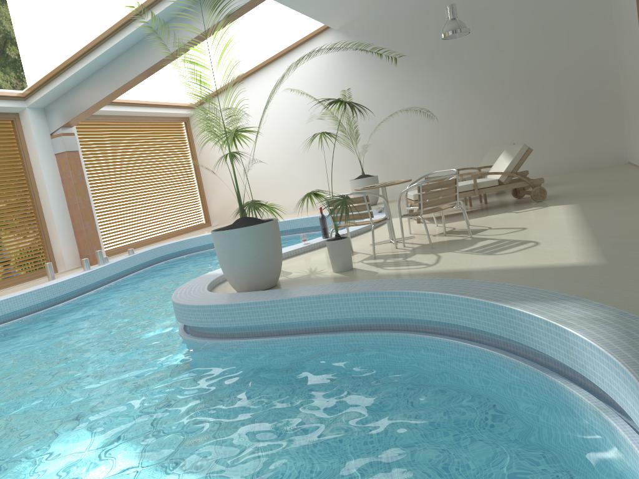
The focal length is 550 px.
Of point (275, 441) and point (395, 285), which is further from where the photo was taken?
point (395, 285)

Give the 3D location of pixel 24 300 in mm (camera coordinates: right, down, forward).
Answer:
(-4150, 855, 7772)

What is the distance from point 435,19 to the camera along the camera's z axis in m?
12.2

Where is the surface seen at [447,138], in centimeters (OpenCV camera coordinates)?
(290, -229, 1259)

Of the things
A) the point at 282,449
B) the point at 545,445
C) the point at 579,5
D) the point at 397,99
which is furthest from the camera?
the point at 397,99

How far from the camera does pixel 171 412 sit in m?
3.43

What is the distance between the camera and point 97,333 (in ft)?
19.5

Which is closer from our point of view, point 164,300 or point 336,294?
point 336,294

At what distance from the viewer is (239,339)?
4711 millimetres

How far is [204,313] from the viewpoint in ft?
15.8

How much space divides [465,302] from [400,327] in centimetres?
77

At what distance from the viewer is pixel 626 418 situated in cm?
242

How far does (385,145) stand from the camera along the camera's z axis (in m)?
13.1

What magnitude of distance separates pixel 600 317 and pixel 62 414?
3382 mm

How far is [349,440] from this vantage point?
2.68 meters

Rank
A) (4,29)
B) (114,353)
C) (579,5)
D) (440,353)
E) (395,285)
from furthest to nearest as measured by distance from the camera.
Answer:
(4,29) > (579,5) > (114,353) > (395,285) > (440,353)

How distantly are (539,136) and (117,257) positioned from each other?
9.01 m

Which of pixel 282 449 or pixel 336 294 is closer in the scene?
pixel 282 449

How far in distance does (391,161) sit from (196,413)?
10518 mm

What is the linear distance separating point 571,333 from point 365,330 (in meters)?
1.88

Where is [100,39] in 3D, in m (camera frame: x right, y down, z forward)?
(-3.56, -3.25, 8.98)

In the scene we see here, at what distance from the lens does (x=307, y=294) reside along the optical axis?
443 centimetres

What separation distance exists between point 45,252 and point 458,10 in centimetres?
980
